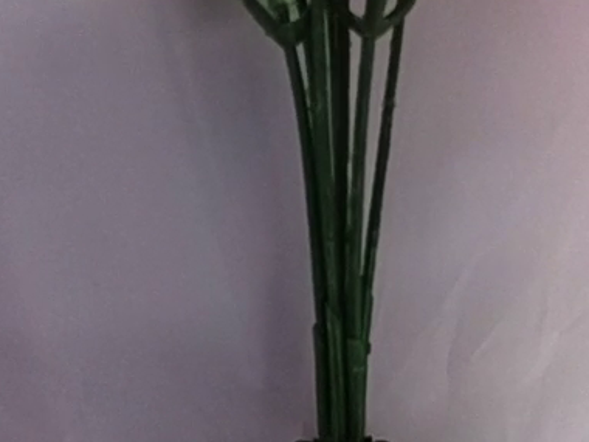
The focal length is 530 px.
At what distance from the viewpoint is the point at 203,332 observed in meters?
0.100

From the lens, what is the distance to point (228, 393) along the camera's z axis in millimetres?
98

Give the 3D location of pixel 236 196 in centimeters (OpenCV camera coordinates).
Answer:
(-1.1, -0.5, 10.3)

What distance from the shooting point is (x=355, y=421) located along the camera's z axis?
8.7 cm

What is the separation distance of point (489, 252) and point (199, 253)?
0.057 meters

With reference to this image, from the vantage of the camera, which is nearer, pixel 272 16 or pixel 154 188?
pixel 272 16

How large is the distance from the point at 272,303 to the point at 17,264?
55mm

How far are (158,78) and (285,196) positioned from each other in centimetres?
3.8

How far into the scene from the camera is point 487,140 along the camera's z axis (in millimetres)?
103

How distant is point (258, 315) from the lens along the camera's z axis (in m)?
0.100

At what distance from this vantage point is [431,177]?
102 millimetres

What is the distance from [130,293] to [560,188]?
0.297ft

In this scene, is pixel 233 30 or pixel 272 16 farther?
pixel 233 30

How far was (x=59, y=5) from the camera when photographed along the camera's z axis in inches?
4.40

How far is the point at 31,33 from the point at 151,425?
92mm

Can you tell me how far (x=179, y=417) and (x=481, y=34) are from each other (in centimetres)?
10.2

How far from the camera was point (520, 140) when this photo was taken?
0.337 feet

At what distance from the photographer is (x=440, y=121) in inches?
4.09

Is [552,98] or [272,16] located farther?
[552,98]

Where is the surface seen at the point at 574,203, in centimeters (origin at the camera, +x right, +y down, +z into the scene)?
(5.9, -0.3, 10.1)

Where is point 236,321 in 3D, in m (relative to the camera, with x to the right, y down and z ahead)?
(-0.011, 0.019, 0.100)
